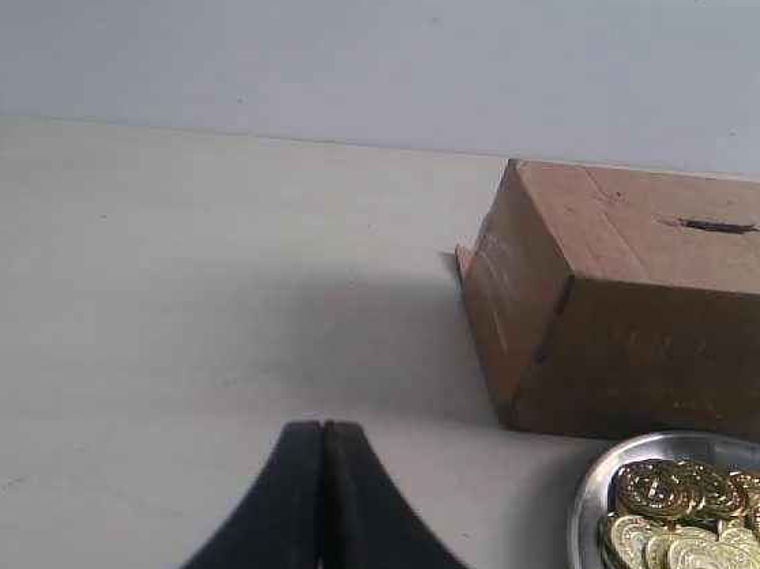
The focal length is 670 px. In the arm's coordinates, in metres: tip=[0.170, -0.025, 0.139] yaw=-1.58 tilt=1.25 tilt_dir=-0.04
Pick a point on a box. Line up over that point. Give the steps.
Box: at (624, 324)
Going straight down, the gripper lands: below the image
Gap right in the image: about 0.153 m
Gap up in the image: about 0.168 m
Image right, in the arm's axes = (cos(yaw), sin(yaw)) = (cos(-1.58), sin(-1.58)) = (-0.009, -1.000)
Image up, in the arm's axes = (-sin(yaw), cos(yaw)) = (1.000, -0.009)
Move = gap right * image right + gap up * image up = 0.153 * (-0.009, -1.000) + 0.168 * (1.000, -0.009) = (0.167, -0.155) m
Goal = tip + move = (0.170, -0.025) + (0.167, -0.155) = (0.337, -0.180) m
Distance to move = sqrt(0.167^2 + (-0.155)^2) = 0.228 m
Already lined up (within 0.02 m)? 0.228 >= 0.02, so no
